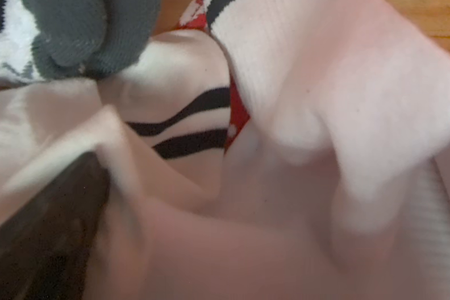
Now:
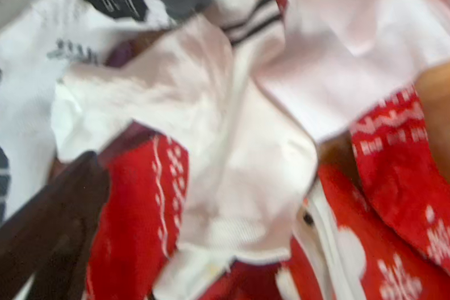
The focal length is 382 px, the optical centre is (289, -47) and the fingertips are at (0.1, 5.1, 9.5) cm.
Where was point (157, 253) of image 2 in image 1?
out of view
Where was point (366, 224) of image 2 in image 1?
out of view
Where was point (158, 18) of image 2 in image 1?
[12, 55]
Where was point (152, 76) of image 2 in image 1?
out of view
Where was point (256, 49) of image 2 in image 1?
[165, 172]
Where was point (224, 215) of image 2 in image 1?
out of view
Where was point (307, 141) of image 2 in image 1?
out of view
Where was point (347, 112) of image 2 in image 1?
out of view
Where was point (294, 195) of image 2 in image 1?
out of view
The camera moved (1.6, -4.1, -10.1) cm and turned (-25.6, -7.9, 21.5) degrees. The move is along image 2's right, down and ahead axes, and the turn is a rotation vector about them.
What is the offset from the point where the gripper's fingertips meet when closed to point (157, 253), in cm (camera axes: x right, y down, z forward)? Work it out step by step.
Match in image 1: out of view, so can't triangulate
Depth by eye ≈ 23.0 cm
Right of the camera ≈ -7.9 cm
Down from the camera ≈ 16.9 cm
From the fingertips = (right, down, depth) - fingertips = (-7.9, 16.9, 23.0) - (0.1, 5.1, 9.5) = (-8.0, 11.8, 13.5) cm
Between the fingers? no
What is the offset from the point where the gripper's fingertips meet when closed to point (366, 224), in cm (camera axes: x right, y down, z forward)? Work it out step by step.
Match in image 1: out of view, so can't triangulate
Depth by eye ≈ 21.0 cm
Right of the camera ≈ 4.2 cm
Down from the camera ≈ 13.9 cm
From the fingertips = (right, down, depth) - fingertips = (4.2, 13.9, 21.0) - (0.1, 5.1, 9.5) = (4.1, 8.8, 11.5) cm
Between the fingers? no
